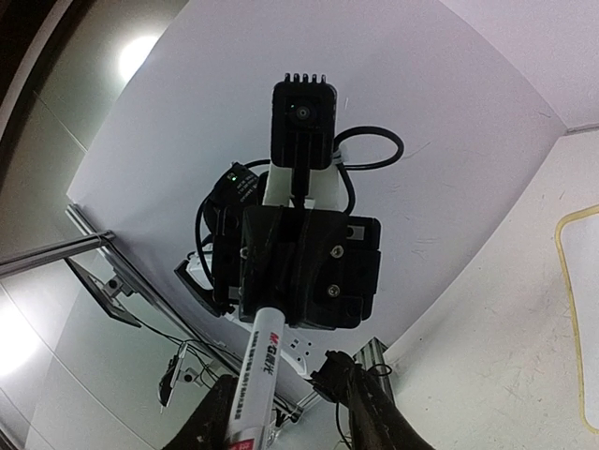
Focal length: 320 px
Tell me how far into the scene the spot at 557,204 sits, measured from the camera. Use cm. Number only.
47.8
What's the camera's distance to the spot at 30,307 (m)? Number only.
1.409
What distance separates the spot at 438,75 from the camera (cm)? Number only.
65.6
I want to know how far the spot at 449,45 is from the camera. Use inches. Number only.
25.2
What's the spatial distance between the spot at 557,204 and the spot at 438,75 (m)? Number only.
0.399
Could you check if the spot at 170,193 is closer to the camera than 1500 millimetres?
Yes
